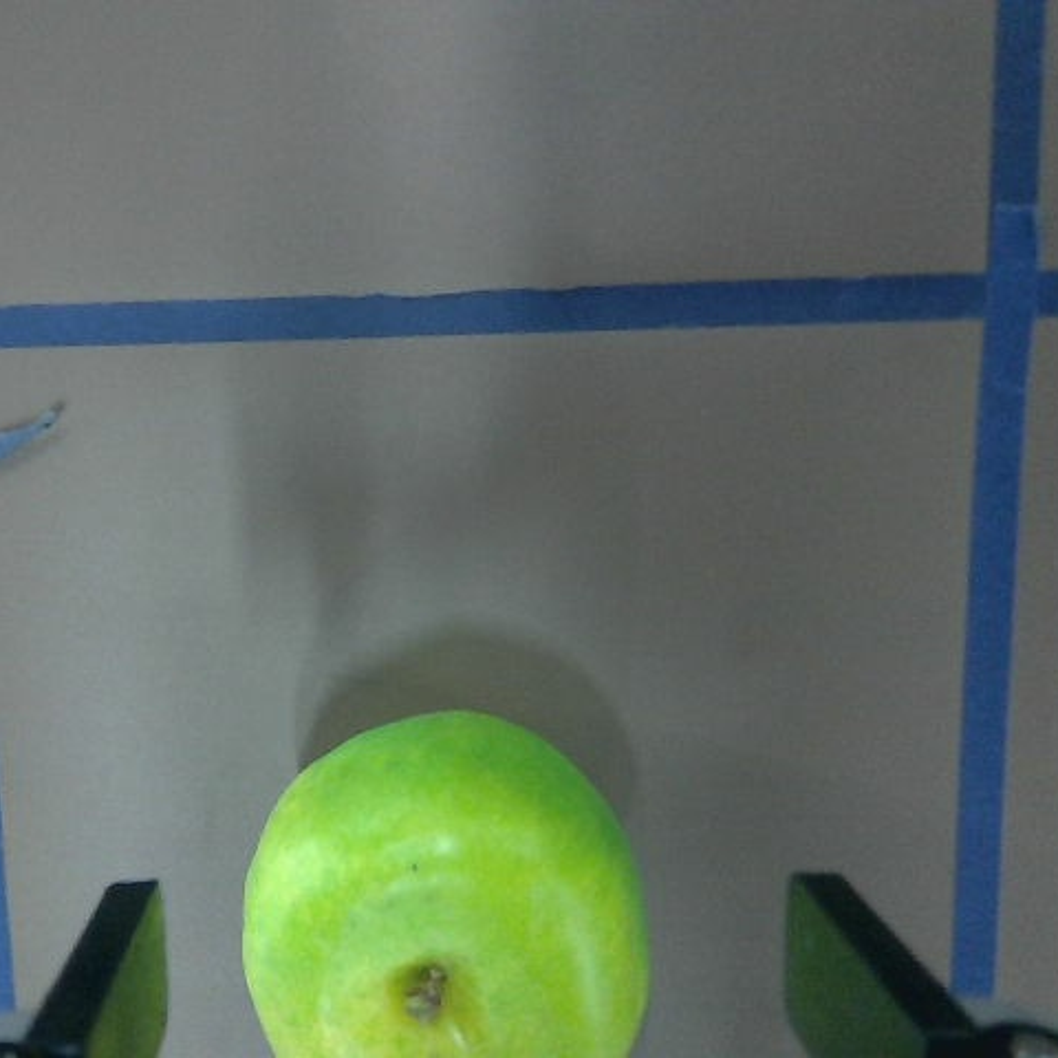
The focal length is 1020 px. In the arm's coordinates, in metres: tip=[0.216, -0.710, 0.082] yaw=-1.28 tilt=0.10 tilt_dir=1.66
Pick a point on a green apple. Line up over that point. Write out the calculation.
Green apple: pixel (444, 904)
Where the gripper would land: (473, 826)
Offset right in the picture ≈ -0.005 m
Offset up in the picture ≈ -0.013 m
Picture right, in the arm's axes = (cos(yaw), sin(yaw)) = (cos(-1.28), sin(-1.28)) = (0.287, -0.958)
Picture up, in the arm's axes = (-sin(yaw), cos(yaw)) = (0.958, 0.287)
Move = offset right × picture right + offset up × picture up = -0.005 × (0.287, -0.958) + (-0.013) × (0.958, 0.287) = (-0.014, 0.001) m
New position = tip + move = (0.216, -0.710) + (-0.014, 0.001) = (0.202, -0.709) m
Distance to move = √((-0.014)² + 0.001²) = 0.014 m
Lined up to begin with (within 0.02 m)? 0.014 < 0.02, so yes
